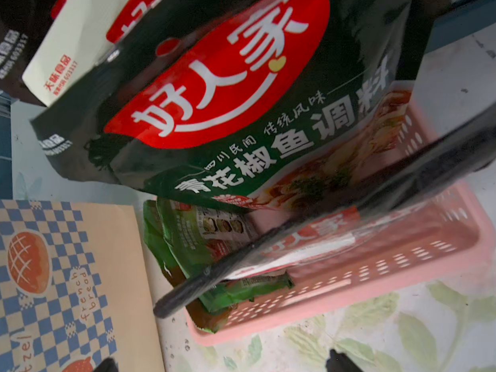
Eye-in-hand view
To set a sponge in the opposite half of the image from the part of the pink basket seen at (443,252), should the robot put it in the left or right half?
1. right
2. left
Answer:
2. left
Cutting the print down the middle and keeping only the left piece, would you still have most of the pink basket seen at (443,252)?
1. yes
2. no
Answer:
2. no
